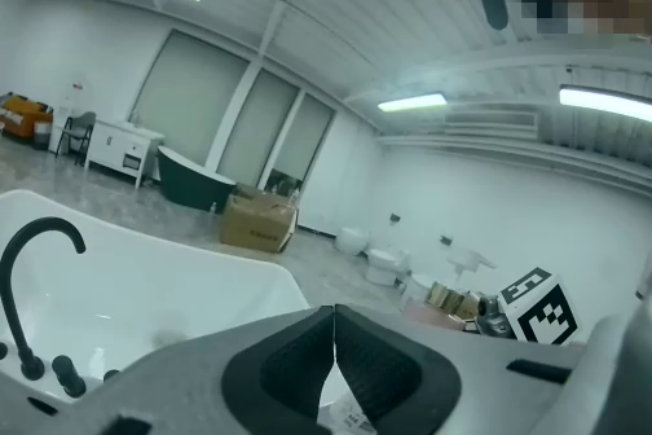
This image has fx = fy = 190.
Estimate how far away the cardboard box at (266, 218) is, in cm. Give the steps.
Physical span ≈ 89.1 cm
Edge pixels: (224, 212), (297, 223)
Span in pixels = √((297 - 224)² + (223 - 212)²) = 74 px
Depth = focal length · physical span / span in pixels = 190 · 89.1 / 74 = 228.8 cm
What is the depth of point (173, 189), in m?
2.423
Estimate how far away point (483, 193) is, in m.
2.567
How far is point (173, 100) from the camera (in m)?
2.639
